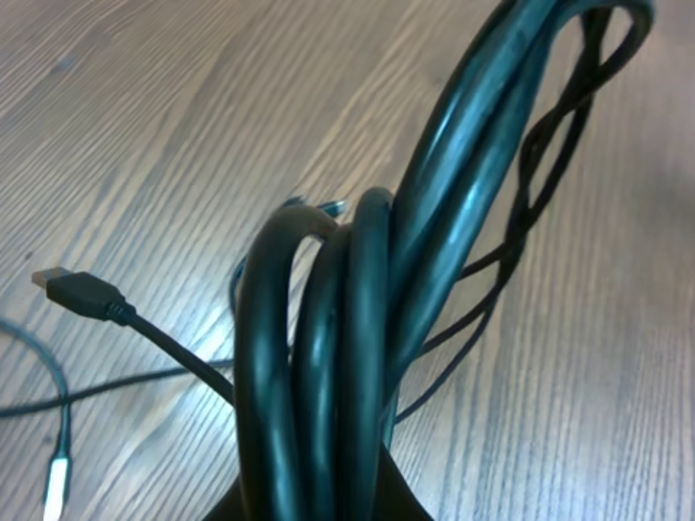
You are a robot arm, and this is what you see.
- Of the point at [232, 99] and the point at [453, 453], which one is farther from the camera? Use a full sentence.
- Comparing how far the point at [453, 453] and the point at [232, 99] are from the camera, the farther is the point at [232, 99].
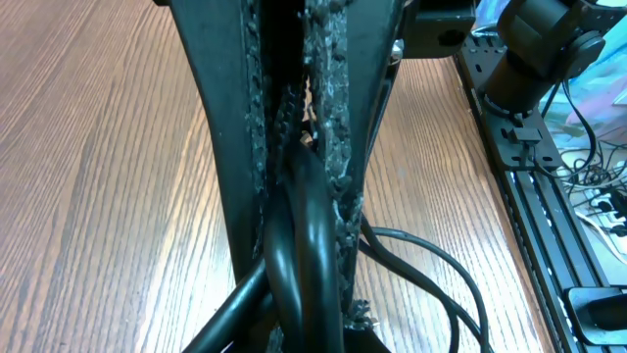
- Of the point at [156, 107] and the point at [527, 261], which one is farther from the camera? Use a full sentence.
- Comparing how far the point at [527, 261] and the point at [156, 107] are from the camera, the farther is the point at [156, 107].
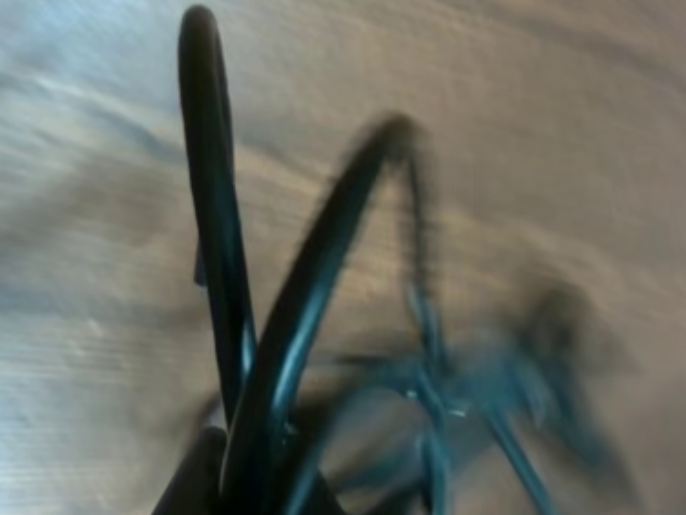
- Of the point at [442, 10] and the point at [353, 512], which one is farther from the camera? Use a full sentence.
- Comparing how far the point at [353, 512] and the point at [442, 10] are from the camera, the farther is the point at [353, 512].
